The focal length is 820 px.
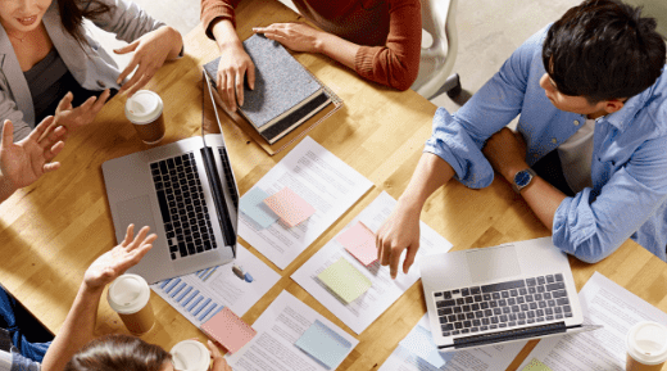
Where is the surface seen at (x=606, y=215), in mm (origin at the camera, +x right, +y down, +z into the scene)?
(565, 62, 1796)

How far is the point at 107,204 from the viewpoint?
1985mm

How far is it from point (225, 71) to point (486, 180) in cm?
70

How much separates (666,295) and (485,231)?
0.39m

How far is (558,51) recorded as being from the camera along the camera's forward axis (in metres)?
1.71

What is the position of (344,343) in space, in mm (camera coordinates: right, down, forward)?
(22, 341, 1788)

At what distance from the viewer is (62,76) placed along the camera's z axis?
7.82 ft

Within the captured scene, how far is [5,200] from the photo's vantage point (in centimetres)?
197

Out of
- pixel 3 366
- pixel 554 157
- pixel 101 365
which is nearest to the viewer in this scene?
pixel 101 365

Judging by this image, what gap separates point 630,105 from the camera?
1.81m

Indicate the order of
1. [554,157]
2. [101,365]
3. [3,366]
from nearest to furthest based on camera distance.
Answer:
[101,365]
[3,366]
[554,157]

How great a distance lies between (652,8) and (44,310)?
2.63 m

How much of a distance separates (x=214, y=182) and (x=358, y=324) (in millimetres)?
496

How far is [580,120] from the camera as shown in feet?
6.44

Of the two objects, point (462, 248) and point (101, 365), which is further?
point (462, 248)

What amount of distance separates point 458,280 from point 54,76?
1.32 m

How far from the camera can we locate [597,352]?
176 cm

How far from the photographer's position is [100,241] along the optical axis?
1.93 metres

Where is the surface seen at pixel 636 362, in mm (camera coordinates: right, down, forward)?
(578, 341, 1654)

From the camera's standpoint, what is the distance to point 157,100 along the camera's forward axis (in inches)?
78.3

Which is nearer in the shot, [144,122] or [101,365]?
[101,365]

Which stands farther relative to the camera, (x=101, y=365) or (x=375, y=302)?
(x=375, y=302)

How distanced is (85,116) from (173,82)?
0.26 meters
